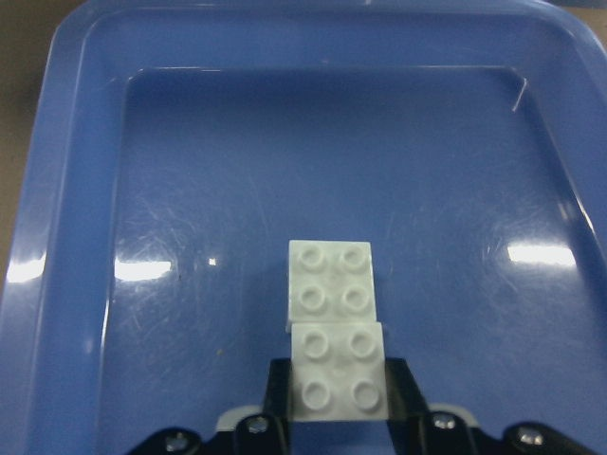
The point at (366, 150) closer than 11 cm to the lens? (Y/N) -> N
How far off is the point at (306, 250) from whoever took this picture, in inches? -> approximately 6.5 in
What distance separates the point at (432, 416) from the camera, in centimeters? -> approximately 11.5 cm
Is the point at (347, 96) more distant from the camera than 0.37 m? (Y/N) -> N
